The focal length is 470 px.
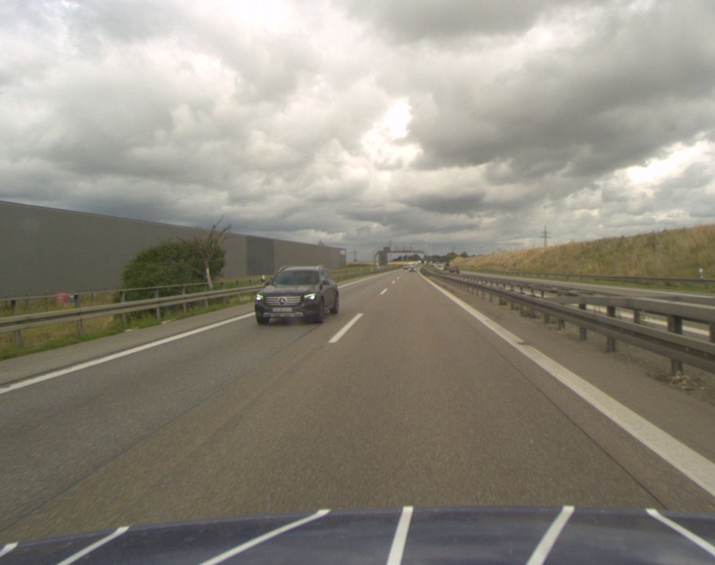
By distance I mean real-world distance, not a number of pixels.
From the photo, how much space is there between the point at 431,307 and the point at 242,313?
7.37m

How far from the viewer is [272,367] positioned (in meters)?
8.53

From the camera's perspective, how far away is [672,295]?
2306 centimetres

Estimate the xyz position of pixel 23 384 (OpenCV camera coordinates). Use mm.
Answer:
(-5203, 1610, 8238)

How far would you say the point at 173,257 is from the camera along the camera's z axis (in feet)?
91.8

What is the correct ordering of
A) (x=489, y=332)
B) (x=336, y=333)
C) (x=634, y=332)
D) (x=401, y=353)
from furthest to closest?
(x=336, y=333)
(x=489, y=332)
(x=634, y=332)
(x=401, y=353)

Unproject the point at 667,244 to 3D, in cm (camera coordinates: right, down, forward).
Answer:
(3267, -387, 4626)

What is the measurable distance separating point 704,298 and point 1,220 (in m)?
86.7

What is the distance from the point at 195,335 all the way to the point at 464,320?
25.1 ft

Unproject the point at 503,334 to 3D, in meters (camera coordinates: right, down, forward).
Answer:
(3.56, 1.26, 11.09)

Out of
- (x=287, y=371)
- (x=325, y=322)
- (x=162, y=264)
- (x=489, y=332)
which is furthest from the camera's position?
(x=162, y=264)

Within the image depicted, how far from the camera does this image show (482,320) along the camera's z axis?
45.9 feet

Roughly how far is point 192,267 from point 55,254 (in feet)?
227

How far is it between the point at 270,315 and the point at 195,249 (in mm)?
17181

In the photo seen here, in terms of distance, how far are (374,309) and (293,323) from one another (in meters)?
4.45

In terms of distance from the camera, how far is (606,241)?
2632 inches

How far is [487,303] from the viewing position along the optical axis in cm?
1986

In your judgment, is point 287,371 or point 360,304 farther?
point 360,304

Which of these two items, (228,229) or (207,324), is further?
(228,229)

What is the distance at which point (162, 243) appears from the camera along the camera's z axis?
92.1ft

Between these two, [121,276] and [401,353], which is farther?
[121,276]

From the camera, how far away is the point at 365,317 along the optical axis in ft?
51.0

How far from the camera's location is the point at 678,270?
40009 millimetres
